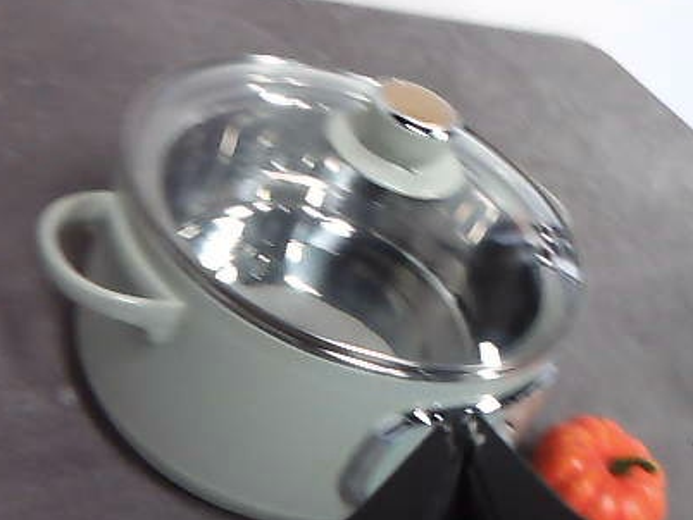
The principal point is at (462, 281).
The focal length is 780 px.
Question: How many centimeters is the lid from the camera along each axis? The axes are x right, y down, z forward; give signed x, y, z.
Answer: (-8.6, -4.1, 48.7)

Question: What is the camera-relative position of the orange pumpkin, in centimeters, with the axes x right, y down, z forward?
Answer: (8.3, 11.2, 45.4)

